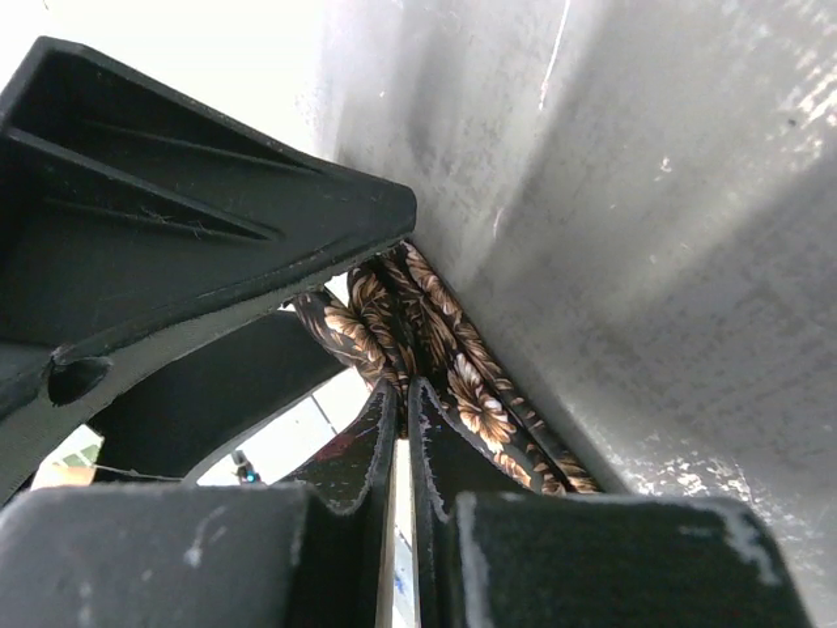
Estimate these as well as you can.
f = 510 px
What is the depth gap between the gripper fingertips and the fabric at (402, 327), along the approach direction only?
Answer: 11mm
